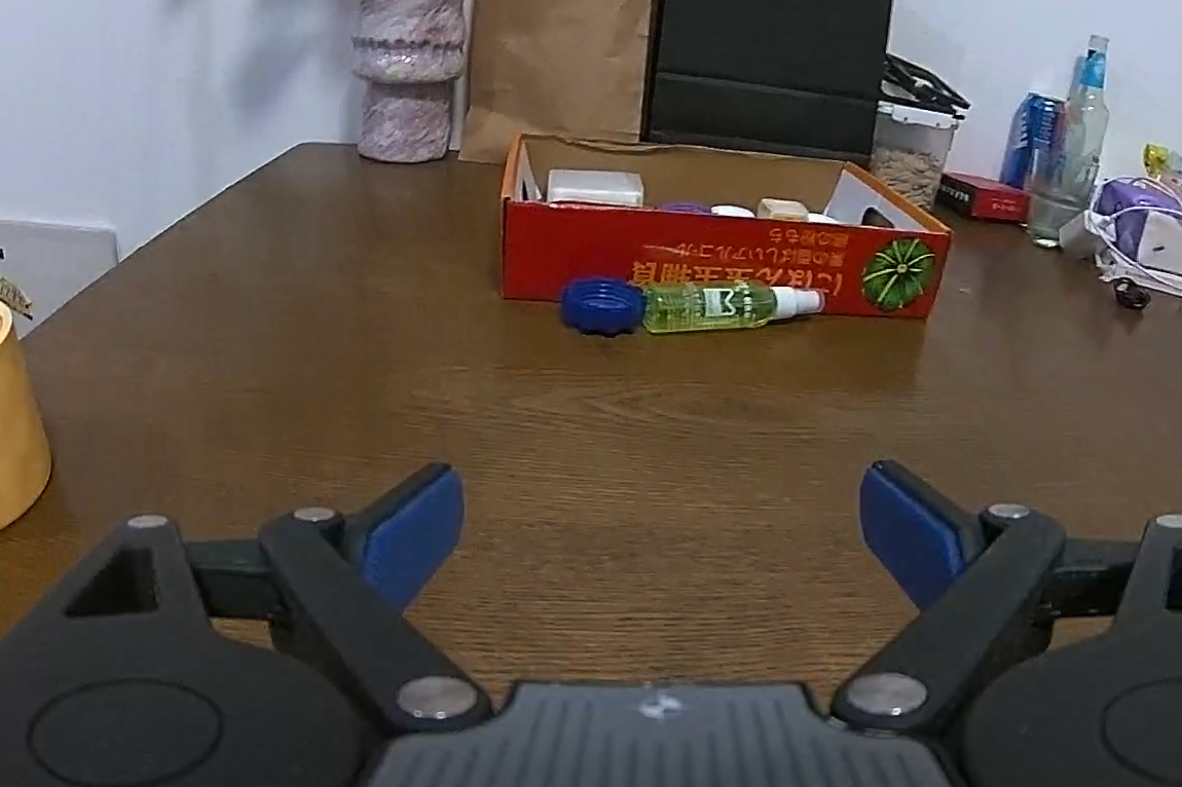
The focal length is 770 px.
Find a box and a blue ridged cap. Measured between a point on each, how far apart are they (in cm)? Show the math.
Box: pixel (876, 264), depth ≈ 55.2 cm
Blue ridged cap: pixel (607, 306), depth ≈ 48.6 cm
Gap in the image plane ≈ 19.4 cm
Depth gap = 55.2 - 48.6 = 6.6 cm
Distance = sqrt(gap in the image plane^2 + depth gap^2) = sqrt(19.4^2 + 6.6^2) = 20.5 cm
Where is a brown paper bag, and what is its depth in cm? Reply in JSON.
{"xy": [562, 13], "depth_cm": 83.6}
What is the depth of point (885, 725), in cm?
5.6
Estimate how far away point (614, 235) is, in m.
0.515
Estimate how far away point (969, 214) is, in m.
0.904
